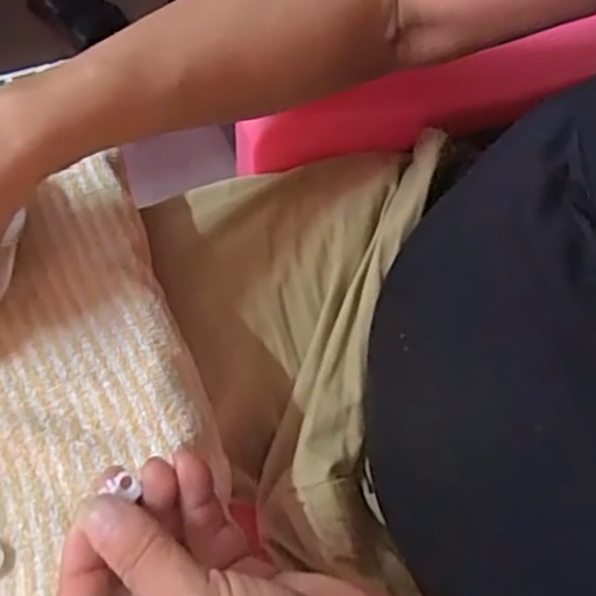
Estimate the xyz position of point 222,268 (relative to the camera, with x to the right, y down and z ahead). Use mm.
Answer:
(-48, -21, 442)

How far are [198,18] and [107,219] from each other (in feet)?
0.420

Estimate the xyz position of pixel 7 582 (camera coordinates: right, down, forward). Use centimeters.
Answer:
(-12.8, 12.1, 32.3)

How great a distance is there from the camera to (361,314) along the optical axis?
1.379 ft

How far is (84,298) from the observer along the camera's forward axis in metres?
0.384

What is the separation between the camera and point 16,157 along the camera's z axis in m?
0.316

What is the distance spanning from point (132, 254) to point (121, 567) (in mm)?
173

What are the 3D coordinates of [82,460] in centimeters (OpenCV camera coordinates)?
(-10.2, 7.4, 34.1)

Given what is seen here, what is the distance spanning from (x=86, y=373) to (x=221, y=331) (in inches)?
3.72

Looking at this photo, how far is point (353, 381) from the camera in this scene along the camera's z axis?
411mm

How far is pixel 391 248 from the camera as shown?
1.410 feet

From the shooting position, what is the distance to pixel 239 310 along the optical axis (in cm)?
43.7

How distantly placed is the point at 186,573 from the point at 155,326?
151 mm

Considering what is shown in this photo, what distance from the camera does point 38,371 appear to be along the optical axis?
365mm

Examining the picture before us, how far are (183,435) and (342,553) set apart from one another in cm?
10.0

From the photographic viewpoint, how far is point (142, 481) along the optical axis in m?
0.294

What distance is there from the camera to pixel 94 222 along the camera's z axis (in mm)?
401

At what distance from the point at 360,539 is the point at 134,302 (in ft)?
0.551
